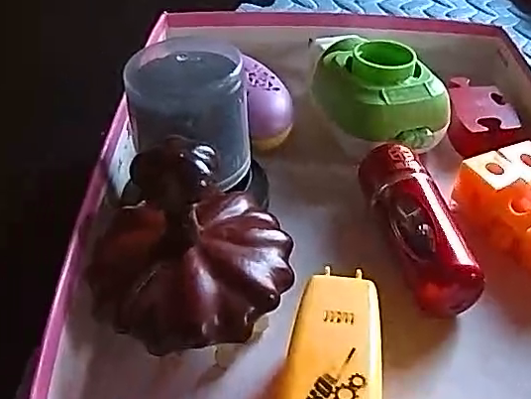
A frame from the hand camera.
### Using clock directions with 12 straight ahead, is the red puzzle block at (484, 120) nearer 3 o'clock or 9 o'clock for someone behind the camera facing the same way?
3 o'clock

### Hooking the red puzzle block at (484, 120) and towing it leftward across the picture would take it which way, away from the centre or toward the centre?
toward the centre

